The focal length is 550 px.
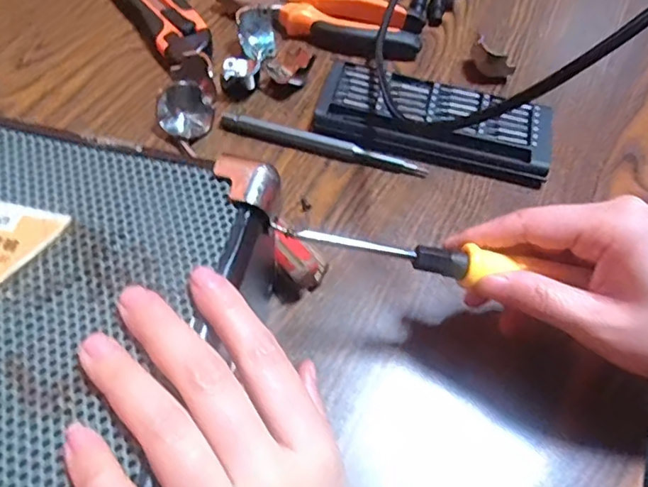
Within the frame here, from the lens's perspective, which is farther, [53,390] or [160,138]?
[160,138]

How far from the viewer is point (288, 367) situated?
0.618 feet

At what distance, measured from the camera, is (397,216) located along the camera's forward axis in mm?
345

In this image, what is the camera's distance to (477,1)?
0.47m

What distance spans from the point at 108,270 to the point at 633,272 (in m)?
0.20

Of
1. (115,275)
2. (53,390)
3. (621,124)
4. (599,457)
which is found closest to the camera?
(53,390)

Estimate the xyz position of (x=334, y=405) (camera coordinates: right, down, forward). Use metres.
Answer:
(0.006, 0.082, 0.281)

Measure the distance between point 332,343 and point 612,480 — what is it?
15.2 cm

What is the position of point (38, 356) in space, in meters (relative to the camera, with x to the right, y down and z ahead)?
(-0.096, 0.038, 0.186)

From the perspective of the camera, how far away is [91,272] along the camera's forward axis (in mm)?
203

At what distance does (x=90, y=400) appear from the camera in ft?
0.59

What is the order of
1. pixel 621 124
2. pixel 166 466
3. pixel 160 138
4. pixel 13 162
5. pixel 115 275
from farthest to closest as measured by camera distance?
pixel 621 124, pixel 160 138, pixel 13 162, pixel 115 275, pixel 166 466

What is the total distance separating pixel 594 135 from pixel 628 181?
0.04 meters

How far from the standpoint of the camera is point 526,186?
0.36 metres

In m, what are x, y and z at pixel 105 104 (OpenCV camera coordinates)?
(-0.150, -0.096, 0.379)

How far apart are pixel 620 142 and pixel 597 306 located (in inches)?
8.32

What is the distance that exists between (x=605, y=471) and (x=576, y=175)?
19.0 cm

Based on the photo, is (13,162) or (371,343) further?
(371,343)

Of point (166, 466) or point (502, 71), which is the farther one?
point (502, 71)

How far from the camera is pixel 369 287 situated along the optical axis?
31.6 cm

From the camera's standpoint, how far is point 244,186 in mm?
222

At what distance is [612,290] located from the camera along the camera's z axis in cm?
23.0

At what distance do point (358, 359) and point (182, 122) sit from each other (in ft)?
0.64
